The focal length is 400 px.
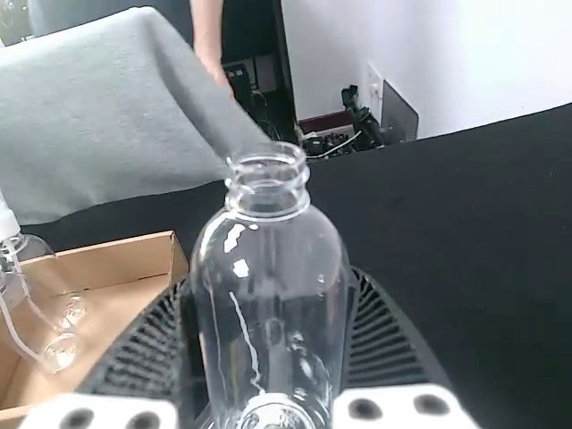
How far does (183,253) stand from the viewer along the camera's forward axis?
1.238 feet

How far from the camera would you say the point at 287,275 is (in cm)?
10.1

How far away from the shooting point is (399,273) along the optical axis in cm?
34.3

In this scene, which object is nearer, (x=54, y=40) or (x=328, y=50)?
(x=54, y=40)

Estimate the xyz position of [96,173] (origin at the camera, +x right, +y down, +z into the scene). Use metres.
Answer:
(-0.199, -0.038, 0.441)

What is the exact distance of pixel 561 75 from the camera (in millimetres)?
570

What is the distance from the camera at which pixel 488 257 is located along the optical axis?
0.336 meters

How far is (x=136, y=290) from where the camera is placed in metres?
0.393

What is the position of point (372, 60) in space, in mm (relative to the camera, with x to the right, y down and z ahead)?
(263, -431, 1181)

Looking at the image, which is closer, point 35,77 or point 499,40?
point 35,77

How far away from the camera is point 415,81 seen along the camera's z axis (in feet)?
3.163

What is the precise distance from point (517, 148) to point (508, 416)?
274 mm

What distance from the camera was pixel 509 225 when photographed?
1.162 feet

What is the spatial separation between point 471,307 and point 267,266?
262 millimetres

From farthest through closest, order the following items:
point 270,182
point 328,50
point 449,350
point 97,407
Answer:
point 328,50
point 449,350
point 270,182
point 97,407

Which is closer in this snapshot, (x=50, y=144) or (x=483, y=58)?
(x=50, y=144)

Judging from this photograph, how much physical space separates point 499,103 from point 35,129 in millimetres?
696

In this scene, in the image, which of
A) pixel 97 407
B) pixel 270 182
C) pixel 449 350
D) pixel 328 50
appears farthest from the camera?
pixel 328 50

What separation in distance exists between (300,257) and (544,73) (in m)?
0.663

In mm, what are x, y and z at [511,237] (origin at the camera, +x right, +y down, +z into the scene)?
(195, 24, 346)

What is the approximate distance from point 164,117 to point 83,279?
177 millimetres

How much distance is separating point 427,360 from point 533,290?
10.76 inches

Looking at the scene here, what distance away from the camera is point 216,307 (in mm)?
105
